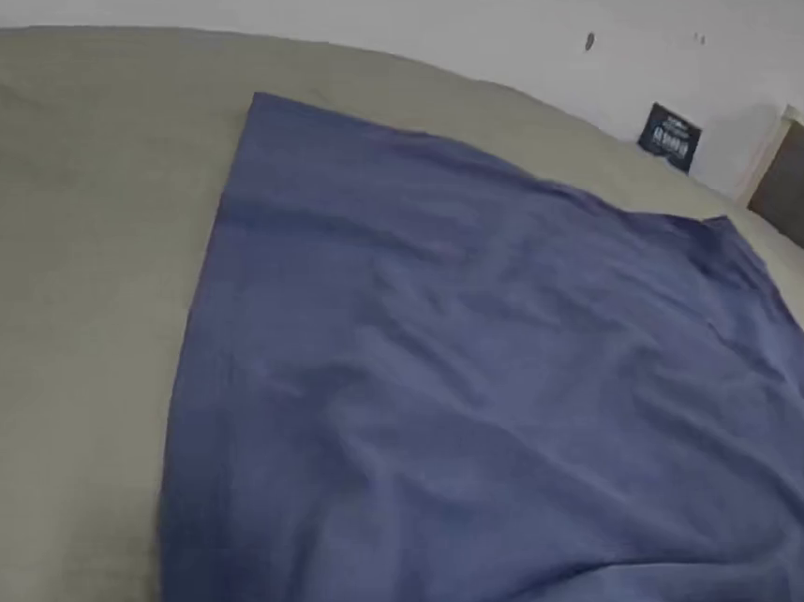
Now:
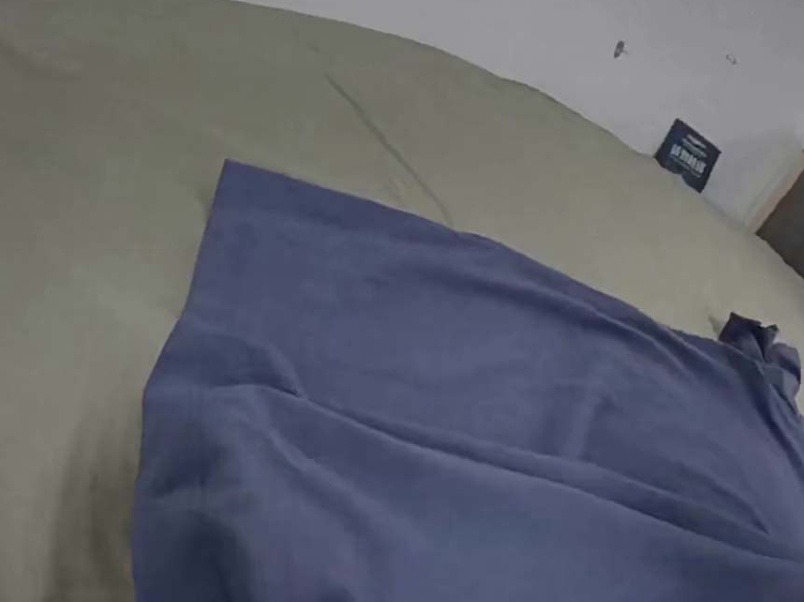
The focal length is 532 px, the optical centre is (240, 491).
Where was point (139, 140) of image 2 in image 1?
[132, 155]
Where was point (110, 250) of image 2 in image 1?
[110, 251]
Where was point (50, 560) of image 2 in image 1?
[60, 543]
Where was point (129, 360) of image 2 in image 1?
[135, 348]
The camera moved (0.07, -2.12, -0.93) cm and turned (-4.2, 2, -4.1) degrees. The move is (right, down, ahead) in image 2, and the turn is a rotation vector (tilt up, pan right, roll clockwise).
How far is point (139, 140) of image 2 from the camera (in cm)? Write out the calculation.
Same point in image 1: (132, 155)
Lens distortion: too large to triangulate
Depth by eye ~ 28.6 cm
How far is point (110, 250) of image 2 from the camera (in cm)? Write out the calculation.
Same point in image 1: (110, 251)
Lens distortion: too large to triangulate
Depth by eye ~ 23.0 cm
